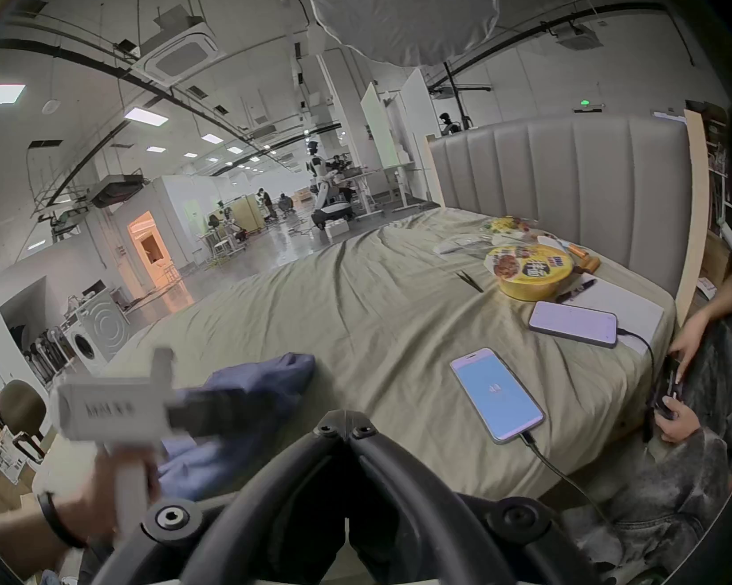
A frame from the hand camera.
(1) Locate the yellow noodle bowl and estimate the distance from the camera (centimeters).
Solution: (529, 277), 41 centimeters
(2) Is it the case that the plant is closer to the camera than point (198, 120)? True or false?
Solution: This image doesn't seem to have a plant in it.
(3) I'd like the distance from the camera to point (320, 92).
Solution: 558 centimeters
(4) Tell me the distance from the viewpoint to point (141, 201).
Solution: 490 centimeters
